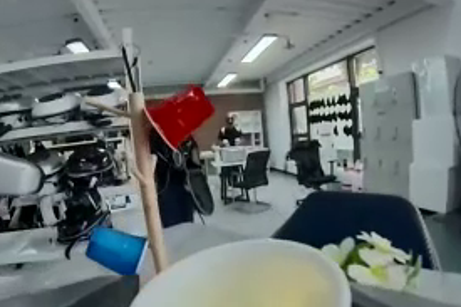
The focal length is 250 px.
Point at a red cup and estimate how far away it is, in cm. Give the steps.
Location: (176, 116)
Edges: (158, 130), (207, 98)
Apparent span = sqrt((207 - 158)^2 + (130 - 98)^2) = 59 px
Real span ≈ 7.7 cm
Depth = focal length * real span / apparent span = 250 * 7.7 / 59 = 32.6 cm
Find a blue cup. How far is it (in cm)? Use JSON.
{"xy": [118, 250], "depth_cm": 31.5}
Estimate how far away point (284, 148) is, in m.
5.84
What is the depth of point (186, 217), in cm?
233.7
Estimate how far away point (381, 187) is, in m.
3.16
